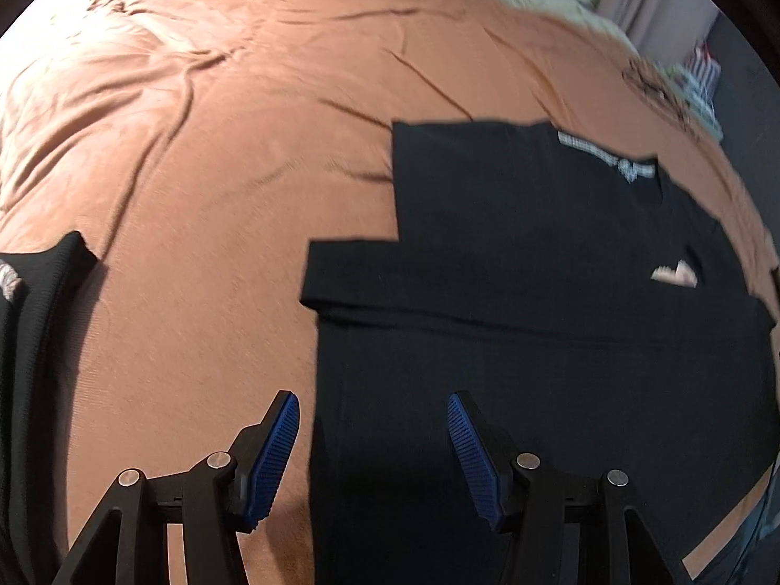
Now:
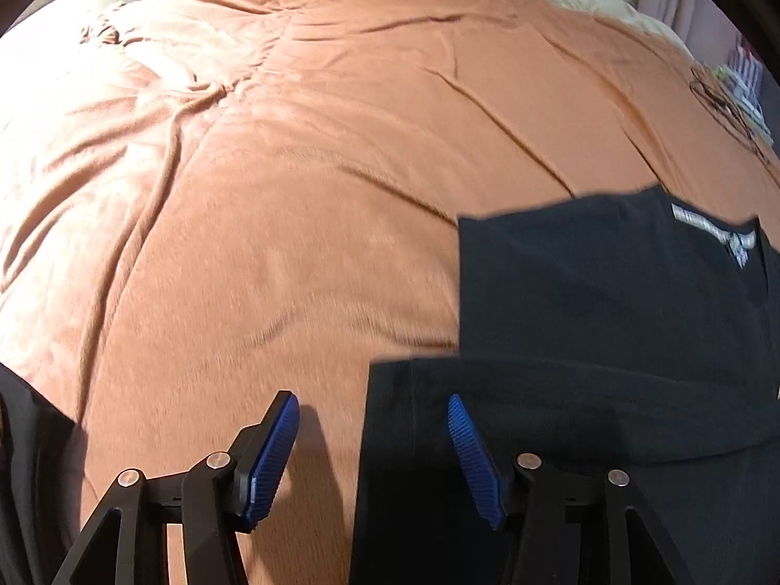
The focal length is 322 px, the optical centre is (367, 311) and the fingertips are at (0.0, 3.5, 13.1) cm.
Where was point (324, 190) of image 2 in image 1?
[307, 111]
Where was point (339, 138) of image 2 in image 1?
[316, 85]
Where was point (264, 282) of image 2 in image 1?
[268, 155]
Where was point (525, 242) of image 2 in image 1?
[437, 135]
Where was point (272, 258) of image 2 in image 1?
[273, 143]
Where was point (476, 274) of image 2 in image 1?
[404, 147]
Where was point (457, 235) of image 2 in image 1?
[391, 134]
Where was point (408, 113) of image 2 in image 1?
[366, 75]
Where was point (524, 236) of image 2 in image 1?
[437, 132]
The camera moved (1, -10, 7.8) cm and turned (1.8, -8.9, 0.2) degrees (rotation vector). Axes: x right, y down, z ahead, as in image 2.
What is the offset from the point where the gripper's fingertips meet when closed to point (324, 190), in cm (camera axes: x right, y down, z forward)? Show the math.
Same point in image 1: (307, 111)
Lens distortion: too large to triangulate
Estimated depth ≈ 18.0 cm
Right of the camera ≈ -2.6 cm
Down from the camera ≈ -7.2 cm
From the fingertips = (right, down, depth) − fingertips = (-2.6, -7.2, 18.0) − (0.0, 3.5, 13.1) = (-2.6, -10.7, 4.9) cm
Between the fingers? no
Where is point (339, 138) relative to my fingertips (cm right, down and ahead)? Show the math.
Same point in image 1: (316, 85)
Lens distortion: too large to triangulate
Estimated depth ≈ 20.3 cm
Right of the camera ≈ -2.0 cm
Down from the camera ≈ -12.2 cm
From the fingertips = (right, down, depth) − fingertips = (-2.0, -12.2, 20.3) − (0.0, 3.5, 13.1) = (-2.0, -15.7, 7.2) cm
Between the fingers? no
